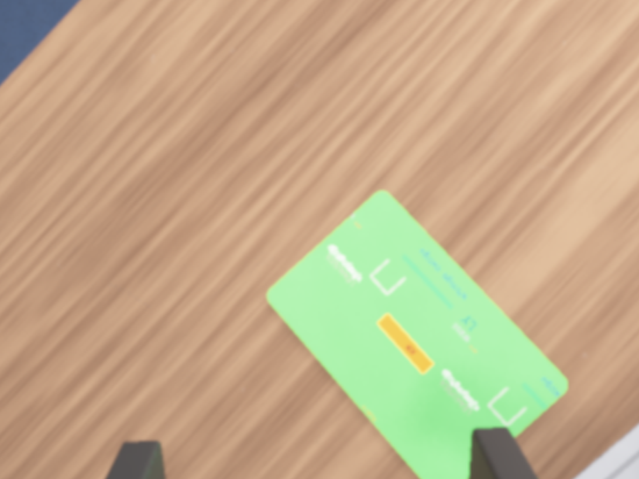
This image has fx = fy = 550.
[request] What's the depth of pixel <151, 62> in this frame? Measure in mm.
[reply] about 206 mm
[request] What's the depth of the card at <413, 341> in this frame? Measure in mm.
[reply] about 178 mm
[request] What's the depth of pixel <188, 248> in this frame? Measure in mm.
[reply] about 193 mm
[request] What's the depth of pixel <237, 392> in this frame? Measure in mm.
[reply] about 184 mm
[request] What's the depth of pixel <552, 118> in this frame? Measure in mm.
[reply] about 183 mm
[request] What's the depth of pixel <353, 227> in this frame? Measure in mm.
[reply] about 186 mm
